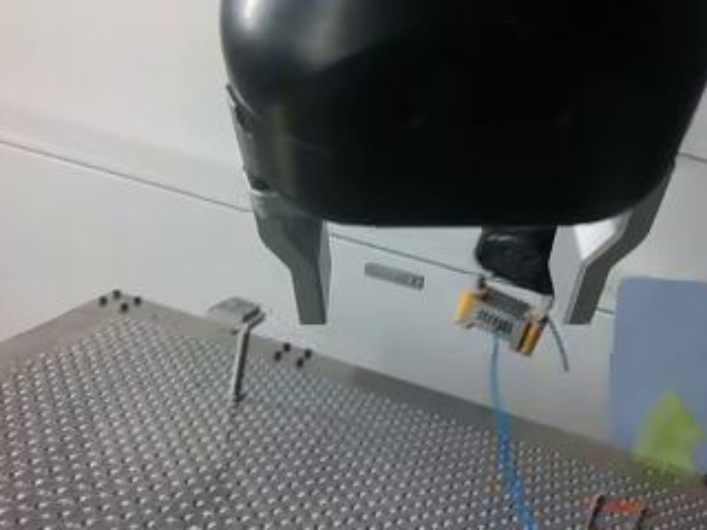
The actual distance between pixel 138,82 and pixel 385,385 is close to 1.1 metres.
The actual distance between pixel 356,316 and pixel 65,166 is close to 0.7 metres.
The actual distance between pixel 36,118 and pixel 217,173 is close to 0.5 metres.
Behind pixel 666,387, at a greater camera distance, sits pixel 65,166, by 0.4 metres.
